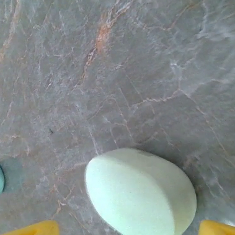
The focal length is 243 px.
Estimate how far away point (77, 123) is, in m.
0.17
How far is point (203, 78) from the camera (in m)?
0.10
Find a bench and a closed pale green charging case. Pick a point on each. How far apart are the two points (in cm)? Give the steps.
Bench: pixel (187, 69), depth ≈ 10.4 cm
Closed pale green charging case: pixel (141, 200), depth ≈ 10.5 cm
Difference across the image ≈ 6.0 cm
Depth difference = 10.5 - 10.4 = 0.1 cm
Straight-line distance = sqrt(difference across the image^2 + depth difference^2) = sqrt(6.0^2 + 0.1^2) = 6.0 cm
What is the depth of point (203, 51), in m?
0.10
